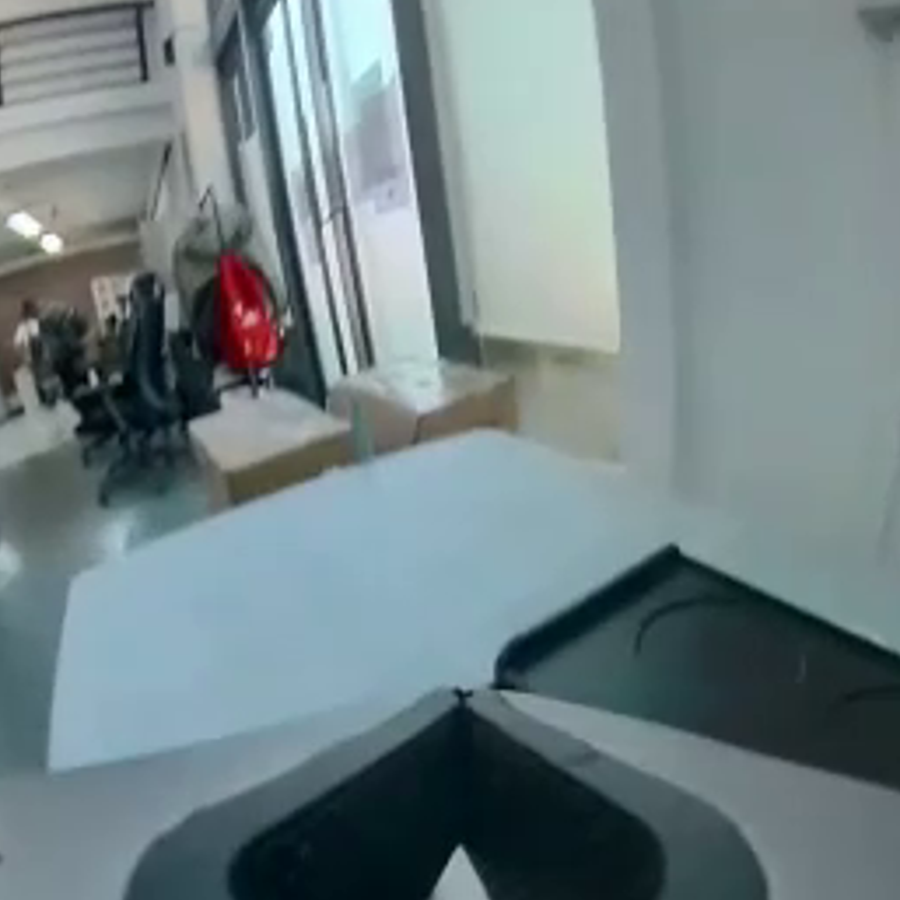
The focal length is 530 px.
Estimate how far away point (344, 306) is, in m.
2.351
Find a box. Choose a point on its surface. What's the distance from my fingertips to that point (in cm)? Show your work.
Where the fingertips would meet: pixel (439, 691), depth ≈ 10.7 cm
Box: pixel (267, 442), depth ≈ 105.5 cm
Ahead = object depth - fingertip depth = 105.5 - 10.7 = 94.8 cm
Right of the fingertips ≈ -41.6 cm
Down from the fingertips ≈ -5.1 cm
Straight-line distance = sqrt(ahead^2 + right^2 + down^2) = sqrt(94.8^2 + (-41.6)^2 + (-5.1)^2) = 103.7 cm
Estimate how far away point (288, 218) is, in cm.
273.8
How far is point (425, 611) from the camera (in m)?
0.435
